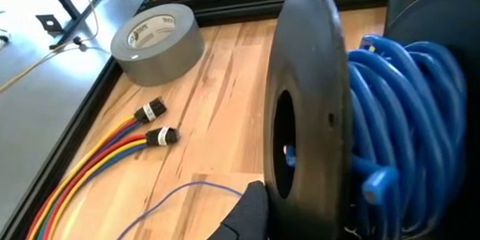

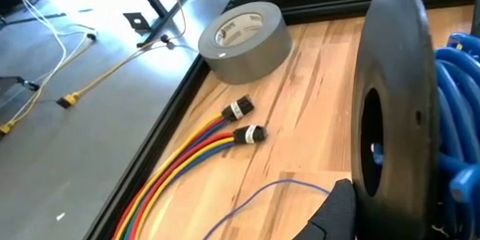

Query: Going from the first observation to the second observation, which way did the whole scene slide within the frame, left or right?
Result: right
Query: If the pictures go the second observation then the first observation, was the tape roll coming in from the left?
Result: no
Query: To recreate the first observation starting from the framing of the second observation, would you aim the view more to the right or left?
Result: right
